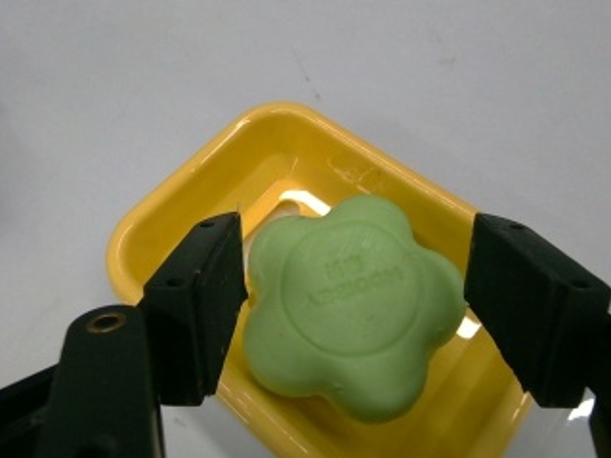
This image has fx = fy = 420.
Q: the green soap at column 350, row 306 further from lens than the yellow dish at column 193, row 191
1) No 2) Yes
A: 1
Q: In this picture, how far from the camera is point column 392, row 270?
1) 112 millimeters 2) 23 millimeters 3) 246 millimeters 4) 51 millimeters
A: 1
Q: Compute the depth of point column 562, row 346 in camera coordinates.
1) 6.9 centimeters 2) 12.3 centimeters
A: 1
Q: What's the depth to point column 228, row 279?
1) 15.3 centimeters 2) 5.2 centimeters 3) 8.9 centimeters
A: 3
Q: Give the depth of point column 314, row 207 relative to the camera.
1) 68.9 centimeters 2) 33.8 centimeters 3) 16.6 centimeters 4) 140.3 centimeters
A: 3
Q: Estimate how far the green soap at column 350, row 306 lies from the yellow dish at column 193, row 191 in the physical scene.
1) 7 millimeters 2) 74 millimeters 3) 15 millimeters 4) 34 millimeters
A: 2
